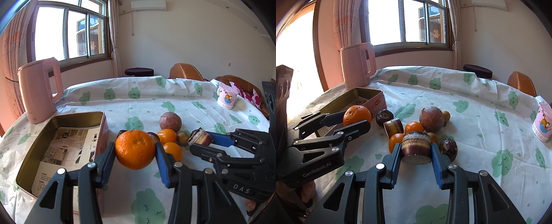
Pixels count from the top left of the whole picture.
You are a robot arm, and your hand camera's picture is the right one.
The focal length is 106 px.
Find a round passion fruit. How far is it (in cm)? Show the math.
Position in the image: (431, 119)
Endpoints: (419, 118), (444, 120)
Span in the image = sqrt((444 - 419)^2 + (120 - 118)^2) = 25 px
Physical span: about 4.5 cm
Depth = focal length * physical span / span in the image = 106 * 4.5 / 25 = 19.1 cm
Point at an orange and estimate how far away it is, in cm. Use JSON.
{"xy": [356, 114], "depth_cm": 12.9}
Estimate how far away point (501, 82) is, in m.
1.61
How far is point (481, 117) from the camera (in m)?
0.23
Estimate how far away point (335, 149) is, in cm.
7.2
